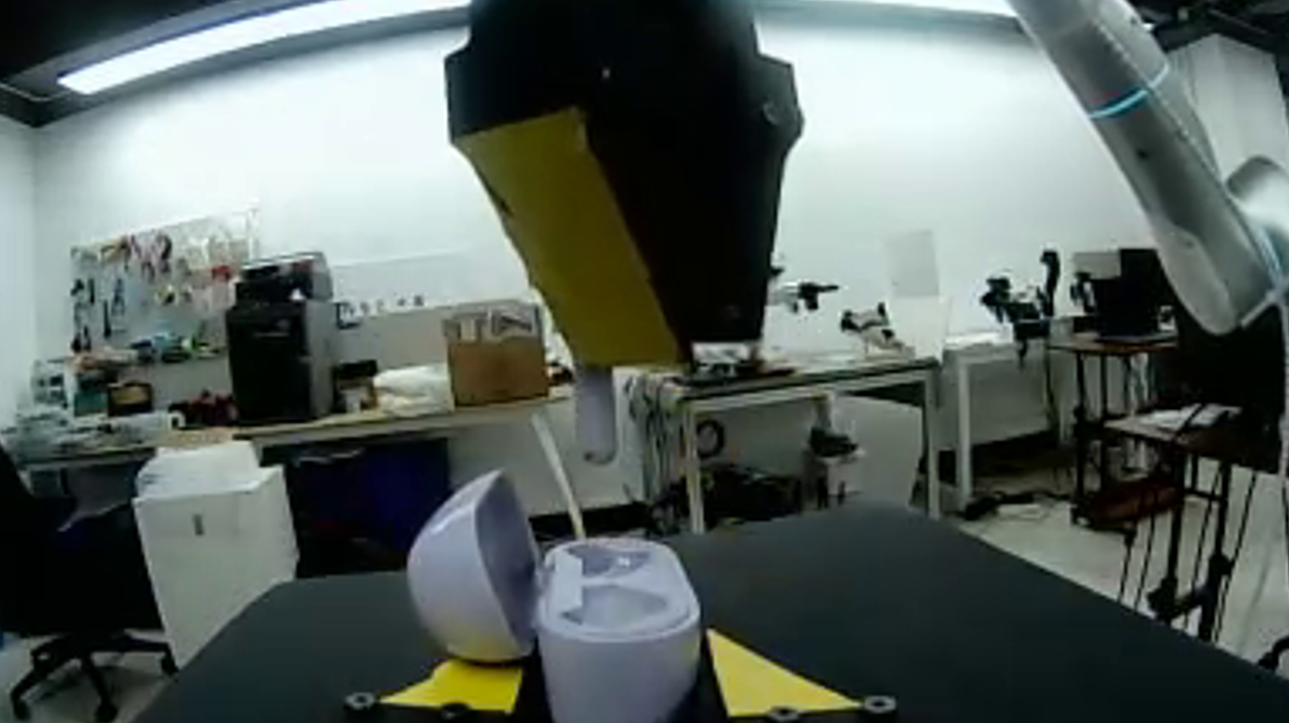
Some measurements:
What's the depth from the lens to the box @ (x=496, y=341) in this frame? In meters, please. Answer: 2.45
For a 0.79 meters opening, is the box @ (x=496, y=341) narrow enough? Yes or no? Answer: yes
